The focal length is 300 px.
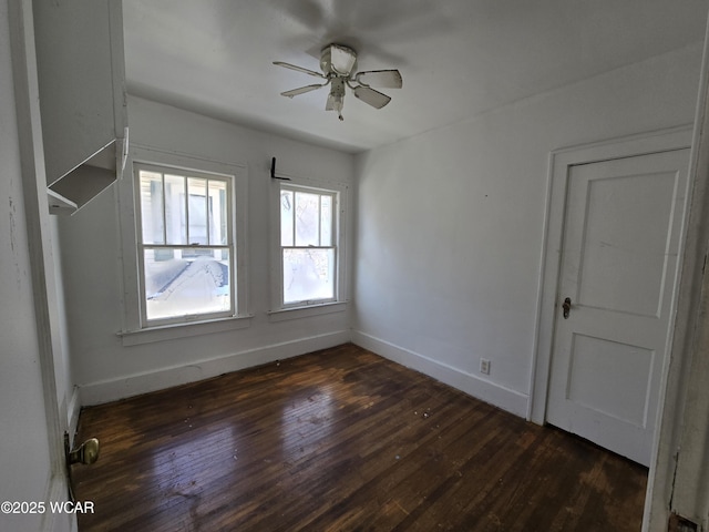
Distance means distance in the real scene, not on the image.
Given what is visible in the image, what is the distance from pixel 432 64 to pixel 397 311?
2.36 m

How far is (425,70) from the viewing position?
6.35 feet

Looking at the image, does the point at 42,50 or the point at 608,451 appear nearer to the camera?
the point at 42,50

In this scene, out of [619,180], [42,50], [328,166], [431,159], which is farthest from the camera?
[328,166]

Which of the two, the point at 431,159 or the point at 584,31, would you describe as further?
the point at 431,159

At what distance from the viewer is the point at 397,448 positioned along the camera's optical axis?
2018 mm

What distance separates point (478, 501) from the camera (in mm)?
1628

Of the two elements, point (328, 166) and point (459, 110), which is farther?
point (328, 166)

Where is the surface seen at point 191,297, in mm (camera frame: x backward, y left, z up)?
(-2857, 1563, -302)

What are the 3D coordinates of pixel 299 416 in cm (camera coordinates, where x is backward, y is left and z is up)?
(-235, 43, -118)

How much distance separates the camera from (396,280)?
3.41 metres

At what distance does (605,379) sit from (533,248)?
99 centimetres

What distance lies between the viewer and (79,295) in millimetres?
2322

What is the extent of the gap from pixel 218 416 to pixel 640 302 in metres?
3.04

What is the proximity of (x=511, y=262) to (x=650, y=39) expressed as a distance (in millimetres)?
1476

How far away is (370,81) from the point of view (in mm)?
1781

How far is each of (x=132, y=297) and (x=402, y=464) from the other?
247 centimetres

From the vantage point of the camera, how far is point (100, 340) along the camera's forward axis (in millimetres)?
2432

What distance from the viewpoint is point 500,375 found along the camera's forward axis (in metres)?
2.52

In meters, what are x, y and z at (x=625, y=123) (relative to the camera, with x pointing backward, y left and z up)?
(-1.86, -1.69, 0.89)

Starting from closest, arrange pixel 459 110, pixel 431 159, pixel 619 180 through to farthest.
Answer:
pixel 619 180
pixel 459 110
pixel 431 159

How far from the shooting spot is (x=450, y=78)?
2023mm

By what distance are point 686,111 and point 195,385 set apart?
13.3 ft
